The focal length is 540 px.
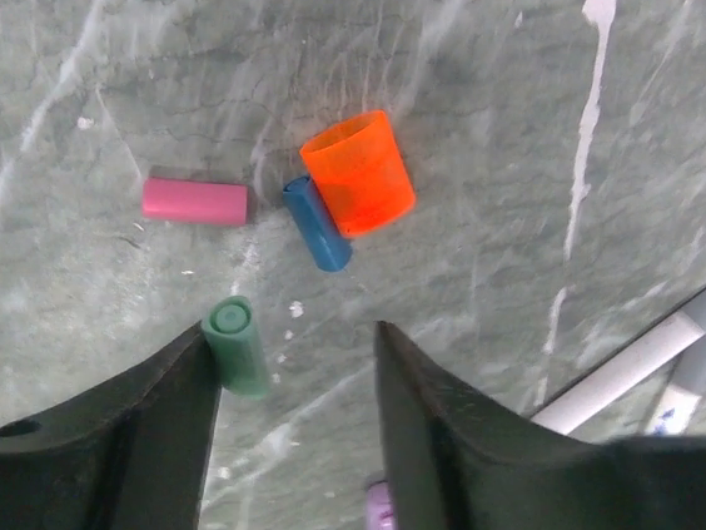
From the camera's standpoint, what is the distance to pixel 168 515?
93mm

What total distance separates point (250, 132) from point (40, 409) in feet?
0.415

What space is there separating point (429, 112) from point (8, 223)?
13.2 cm

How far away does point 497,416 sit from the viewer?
0.085 m

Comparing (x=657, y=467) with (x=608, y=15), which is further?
(x=608, y=15)

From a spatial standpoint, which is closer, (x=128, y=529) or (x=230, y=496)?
(x=128, y=529)

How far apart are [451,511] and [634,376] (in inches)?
7.48

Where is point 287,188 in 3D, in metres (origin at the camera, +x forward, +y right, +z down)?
(0.164, -0.020, -0.023)

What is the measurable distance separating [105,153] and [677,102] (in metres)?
0.183

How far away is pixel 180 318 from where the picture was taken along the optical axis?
0.182 meters

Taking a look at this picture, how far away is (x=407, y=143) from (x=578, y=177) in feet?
0.207

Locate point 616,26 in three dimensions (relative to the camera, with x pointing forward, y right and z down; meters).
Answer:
(0.168, 0.080, -0.072)

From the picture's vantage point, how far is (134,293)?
17.5 cm

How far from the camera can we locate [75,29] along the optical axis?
13.7 cm

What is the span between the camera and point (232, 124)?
157mm

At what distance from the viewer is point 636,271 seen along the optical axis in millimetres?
213

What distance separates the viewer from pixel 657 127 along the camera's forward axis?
0.186 meters

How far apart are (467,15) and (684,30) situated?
0.072 m

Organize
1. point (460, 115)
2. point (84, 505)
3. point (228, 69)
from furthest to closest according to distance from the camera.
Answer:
1. point (460, 115)
2. point (228, 69)
3. point (84, 505)

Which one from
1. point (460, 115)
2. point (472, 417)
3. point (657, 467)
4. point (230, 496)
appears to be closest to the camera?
point (657, 467)

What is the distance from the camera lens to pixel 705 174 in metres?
0.199

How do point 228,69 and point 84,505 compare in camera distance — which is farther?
point 228,69

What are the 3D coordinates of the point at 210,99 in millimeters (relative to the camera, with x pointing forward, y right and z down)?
(153, -41, -47)
